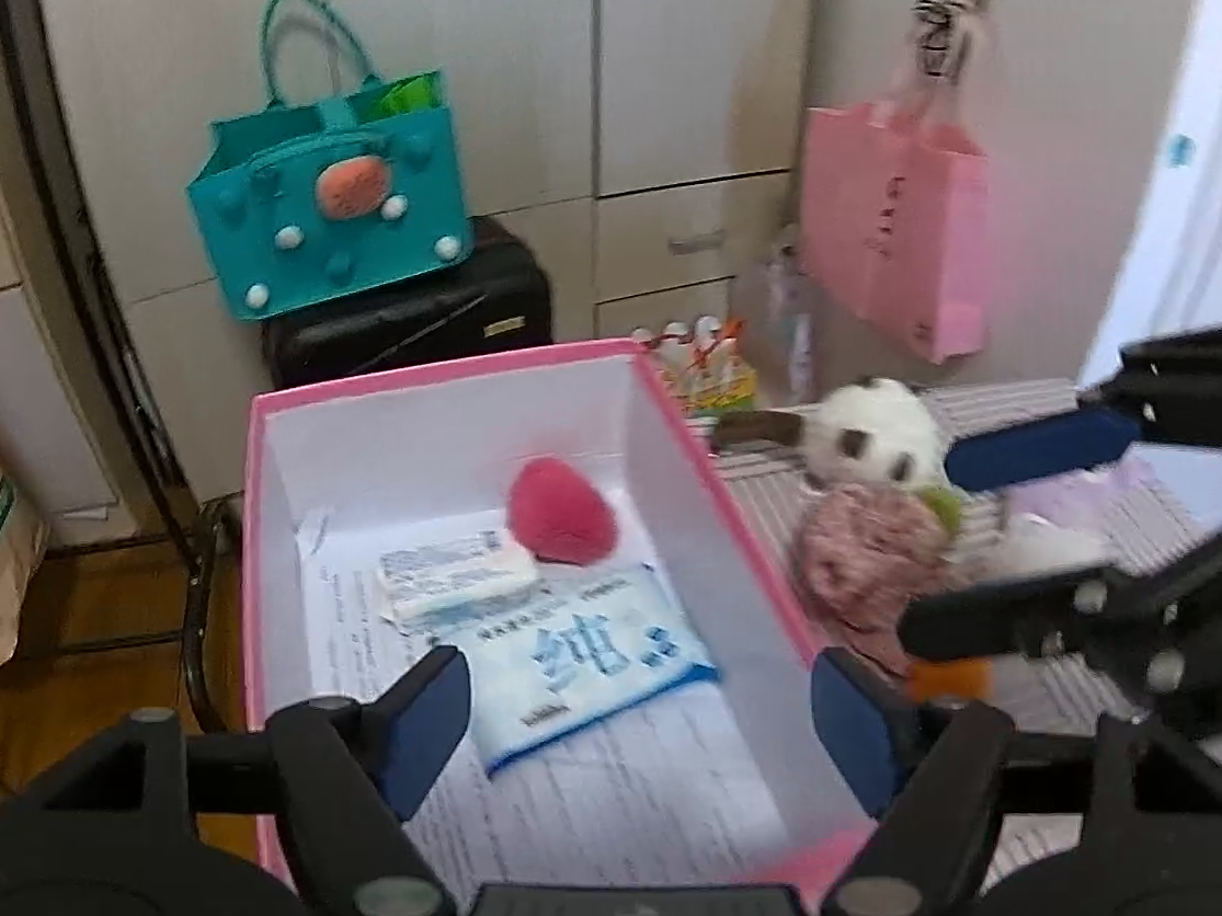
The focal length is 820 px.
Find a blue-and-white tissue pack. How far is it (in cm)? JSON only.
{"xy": [592, 672], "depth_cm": 38.8}
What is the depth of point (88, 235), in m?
0.899
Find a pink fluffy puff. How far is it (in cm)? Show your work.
Pixel: (562, 508)
Edge pixels: (514, 479), (609, 555)
Size in the image = sqrt((609 - 514)^2 + (555 - 479)^2) = 122 px
True size ≈ 6.7 cm
Depth = focal length * true size / size in the image = 820 * 6.7 / 122 = 45.0 cm
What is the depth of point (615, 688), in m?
0.380
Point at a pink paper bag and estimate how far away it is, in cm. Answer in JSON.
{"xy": [894, 232], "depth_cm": 96.0}
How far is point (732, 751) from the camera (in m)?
0.372
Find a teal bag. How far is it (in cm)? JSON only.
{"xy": [328, 212], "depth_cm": 78.8}
